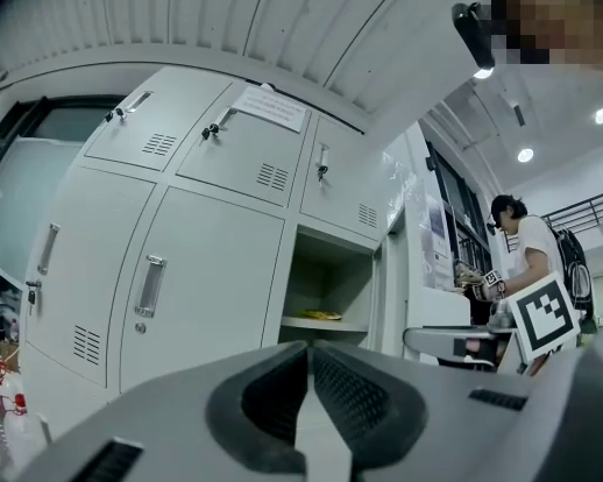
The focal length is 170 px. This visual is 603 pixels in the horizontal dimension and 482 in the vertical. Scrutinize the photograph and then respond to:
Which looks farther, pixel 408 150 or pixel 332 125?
pixel 408 150

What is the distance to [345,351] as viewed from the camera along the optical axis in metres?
0.086

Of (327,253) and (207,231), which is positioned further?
(327,253)

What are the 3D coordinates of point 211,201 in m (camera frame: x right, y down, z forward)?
(-0.187, -0.083, 0.345)

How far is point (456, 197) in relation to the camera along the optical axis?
10.165 ft

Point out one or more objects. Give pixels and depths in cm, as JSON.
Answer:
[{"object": "closed doors", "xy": [199, 288], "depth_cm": 28.9}]

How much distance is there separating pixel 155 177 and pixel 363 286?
64.7cm

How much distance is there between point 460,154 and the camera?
3.213 meters

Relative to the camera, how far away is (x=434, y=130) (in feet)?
9.537

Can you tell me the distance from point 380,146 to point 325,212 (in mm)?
1480

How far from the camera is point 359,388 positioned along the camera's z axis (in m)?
0.060

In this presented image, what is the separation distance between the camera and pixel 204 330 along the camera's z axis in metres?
0.269

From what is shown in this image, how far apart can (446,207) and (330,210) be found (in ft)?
9.951

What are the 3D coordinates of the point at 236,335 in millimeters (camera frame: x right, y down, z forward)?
(-121, 171, 286)

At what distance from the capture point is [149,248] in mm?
275

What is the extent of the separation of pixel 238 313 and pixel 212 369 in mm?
259

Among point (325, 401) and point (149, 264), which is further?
point (149, 264)

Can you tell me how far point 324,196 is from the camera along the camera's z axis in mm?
459
